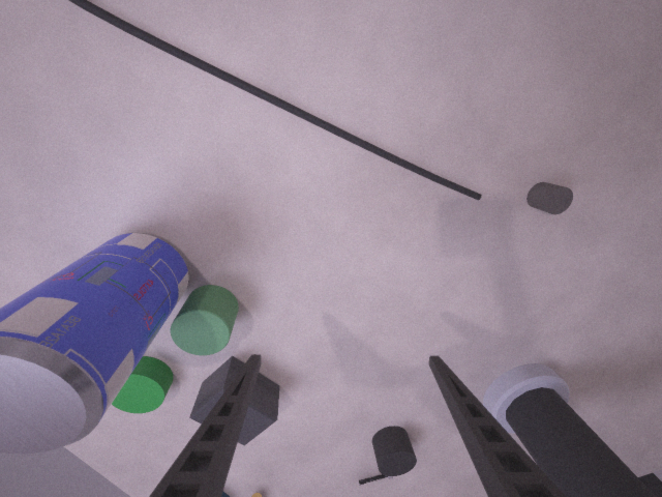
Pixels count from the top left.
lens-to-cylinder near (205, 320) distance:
212 mm
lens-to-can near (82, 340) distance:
126 mm
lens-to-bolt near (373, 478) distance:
367 mm
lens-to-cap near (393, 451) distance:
312 mm
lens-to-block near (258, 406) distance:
252 mm
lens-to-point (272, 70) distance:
186 mm
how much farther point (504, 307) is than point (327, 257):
43 mm
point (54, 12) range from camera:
164 mm
